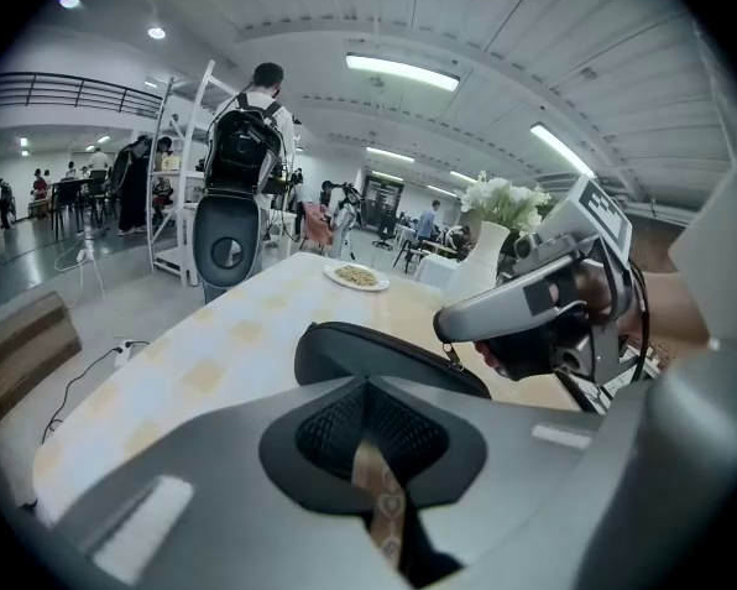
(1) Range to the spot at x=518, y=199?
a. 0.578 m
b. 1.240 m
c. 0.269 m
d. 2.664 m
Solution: c. 0.269 m
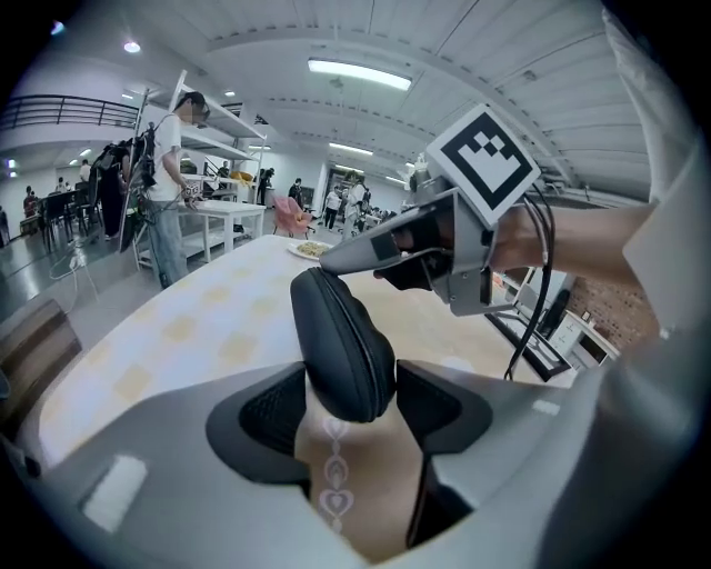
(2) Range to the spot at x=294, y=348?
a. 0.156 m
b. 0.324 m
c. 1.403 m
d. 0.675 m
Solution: a. 0.156 m
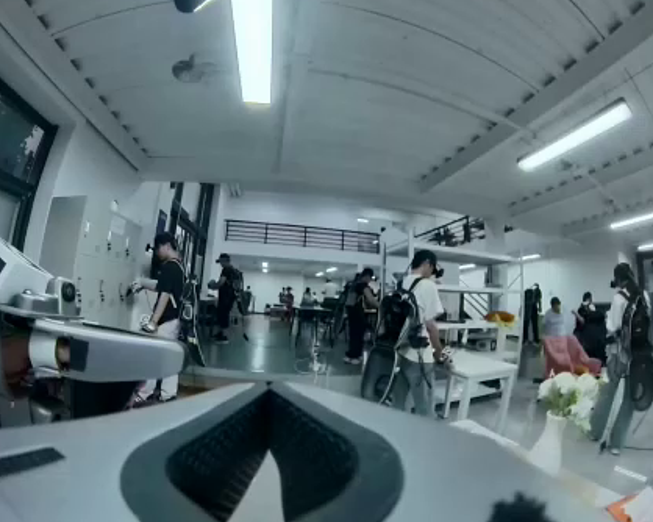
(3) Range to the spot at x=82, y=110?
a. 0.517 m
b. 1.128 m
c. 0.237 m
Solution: b. 1.128 m
